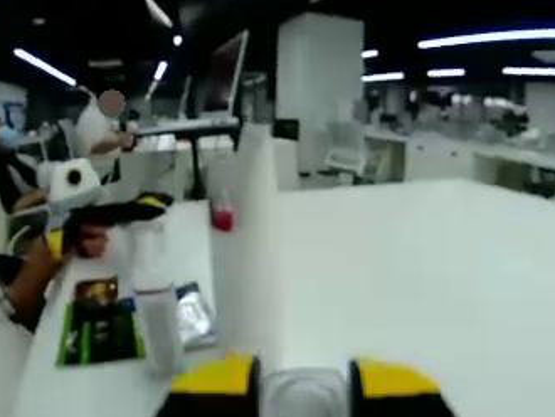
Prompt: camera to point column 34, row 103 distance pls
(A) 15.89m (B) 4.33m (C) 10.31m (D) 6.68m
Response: (B)

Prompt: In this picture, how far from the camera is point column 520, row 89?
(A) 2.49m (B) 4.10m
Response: (B)

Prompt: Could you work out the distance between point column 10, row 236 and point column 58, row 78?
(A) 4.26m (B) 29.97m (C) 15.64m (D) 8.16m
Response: (A)

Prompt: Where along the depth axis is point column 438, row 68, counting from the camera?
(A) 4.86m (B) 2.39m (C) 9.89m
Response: (A)

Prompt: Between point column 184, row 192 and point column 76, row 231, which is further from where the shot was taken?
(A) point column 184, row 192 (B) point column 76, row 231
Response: (A)

